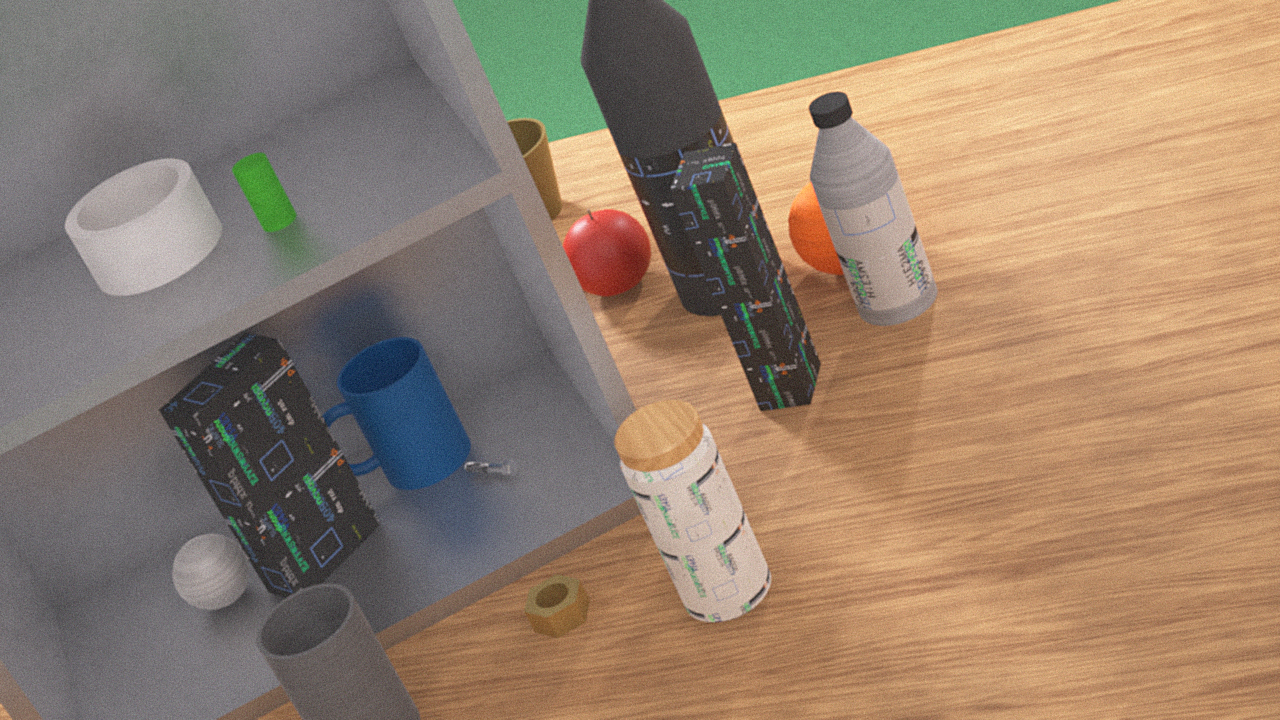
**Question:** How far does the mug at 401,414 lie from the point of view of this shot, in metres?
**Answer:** From the look of it, the mug at 401,414 is 1.64m from the camera.

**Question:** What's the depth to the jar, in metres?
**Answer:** The picture puts the jar at a depth of 1.40m.

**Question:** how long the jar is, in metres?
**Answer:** Judging from the image, the jar is about 0.16m long.

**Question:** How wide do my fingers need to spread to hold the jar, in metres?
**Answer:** A gripper closing on the jar needs an opening of about 0.06m.

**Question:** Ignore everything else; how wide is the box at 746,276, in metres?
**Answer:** A grasp on the box at 746,276 requires a jaw opening of about 0.06m.

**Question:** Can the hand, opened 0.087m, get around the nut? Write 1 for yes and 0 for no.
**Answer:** 1

